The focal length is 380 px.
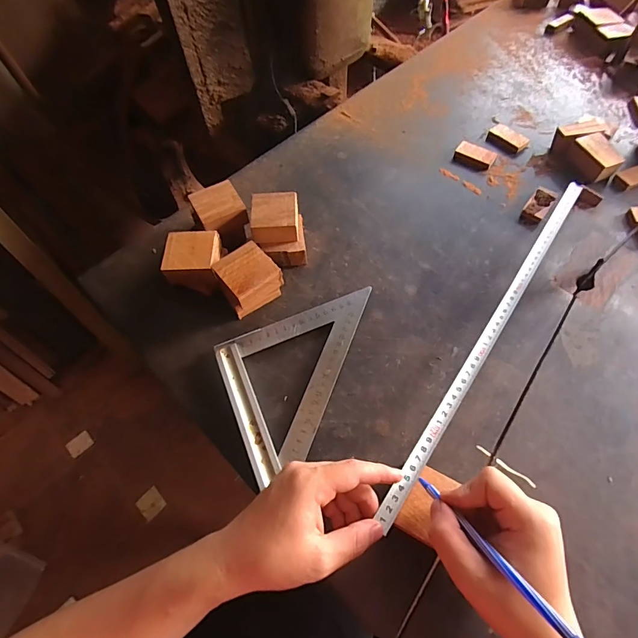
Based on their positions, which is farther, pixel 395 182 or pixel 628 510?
pixel 395 182

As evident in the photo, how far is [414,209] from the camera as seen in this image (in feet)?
1.70

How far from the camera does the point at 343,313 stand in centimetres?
43.9

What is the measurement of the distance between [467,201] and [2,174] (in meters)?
1.23

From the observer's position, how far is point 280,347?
42.9 centimetres

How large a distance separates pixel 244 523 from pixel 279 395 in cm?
13.6

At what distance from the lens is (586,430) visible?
1.231 ft

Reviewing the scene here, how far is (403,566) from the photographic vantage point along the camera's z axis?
0.33 metres

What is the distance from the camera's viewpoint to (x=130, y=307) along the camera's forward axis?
18.55 inches

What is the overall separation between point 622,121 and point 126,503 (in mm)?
1457

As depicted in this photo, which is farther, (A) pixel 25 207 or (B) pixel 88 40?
(A) pixel 25 207

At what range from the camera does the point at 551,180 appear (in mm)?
542

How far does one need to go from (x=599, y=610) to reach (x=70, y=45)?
1470 millimetres

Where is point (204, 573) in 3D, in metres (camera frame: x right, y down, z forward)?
(-0.082, 0.182, 0.274)

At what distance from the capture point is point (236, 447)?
36.8 cm

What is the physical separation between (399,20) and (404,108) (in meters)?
1.30

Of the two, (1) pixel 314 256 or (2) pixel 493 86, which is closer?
(1) pixel 314 256

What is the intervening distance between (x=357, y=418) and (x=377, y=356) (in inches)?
2.83

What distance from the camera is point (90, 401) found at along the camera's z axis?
1.29 m

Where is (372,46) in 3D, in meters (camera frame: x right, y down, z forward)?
(0.112, -0.568, 0.800)

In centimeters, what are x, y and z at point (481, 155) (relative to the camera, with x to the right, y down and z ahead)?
(23.7, -23.8, 55.8)

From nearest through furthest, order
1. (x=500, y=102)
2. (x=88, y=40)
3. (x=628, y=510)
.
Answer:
(x=628, y=510), (x=500, y=102), (x=88, y=40)

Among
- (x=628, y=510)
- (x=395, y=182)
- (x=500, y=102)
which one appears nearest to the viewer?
(x=628, y=510)
